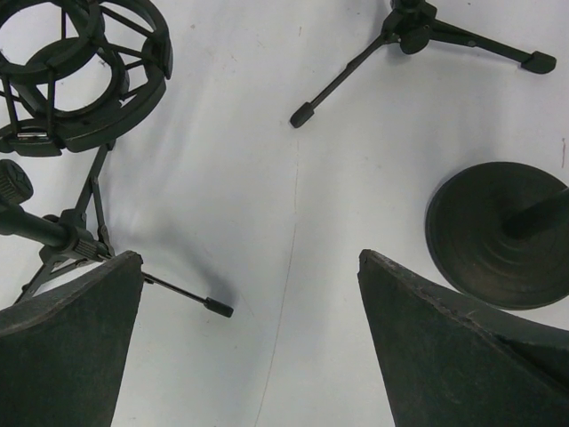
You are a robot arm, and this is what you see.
end effector tip to the black tripod stand at (412, 27) distance = 25.8 cm
